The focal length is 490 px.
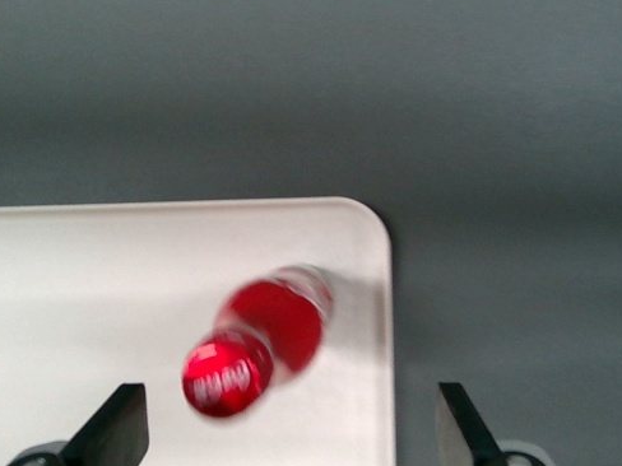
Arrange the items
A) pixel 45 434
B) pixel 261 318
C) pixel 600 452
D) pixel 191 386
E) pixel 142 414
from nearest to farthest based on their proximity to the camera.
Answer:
pixel 142 414 < pixel 191 386 < pixel 261 318 < pixel 600 452 < pixel 45 434

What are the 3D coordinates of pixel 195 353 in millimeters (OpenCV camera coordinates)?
(-45, 47, 193)

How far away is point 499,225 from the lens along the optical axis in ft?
1.11

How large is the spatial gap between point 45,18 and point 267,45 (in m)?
0.17

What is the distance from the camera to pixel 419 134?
0.34m

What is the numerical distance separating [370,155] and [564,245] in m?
0.15

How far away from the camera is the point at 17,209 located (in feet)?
1.19

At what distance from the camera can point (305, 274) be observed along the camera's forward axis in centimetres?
32.5

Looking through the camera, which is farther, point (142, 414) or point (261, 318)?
point (261, 318)

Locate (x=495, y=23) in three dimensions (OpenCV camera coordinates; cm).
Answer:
(12.9, -14.7, 33.9)

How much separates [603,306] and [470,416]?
0.885 feet

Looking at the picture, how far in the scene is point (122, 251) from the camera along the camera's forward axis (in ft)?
1.17

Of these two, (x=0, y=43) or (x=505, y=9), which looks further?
(x=0, y=43)

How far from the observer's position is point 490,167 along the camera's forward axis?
0.34 meters

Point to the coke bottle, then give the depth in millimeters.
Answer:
(259, 346), 198 millimeters

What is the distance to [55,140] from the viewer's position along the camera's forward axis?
361mm

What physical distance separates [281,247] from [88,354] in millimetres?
160

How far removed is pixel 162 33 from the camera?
1.167 ft
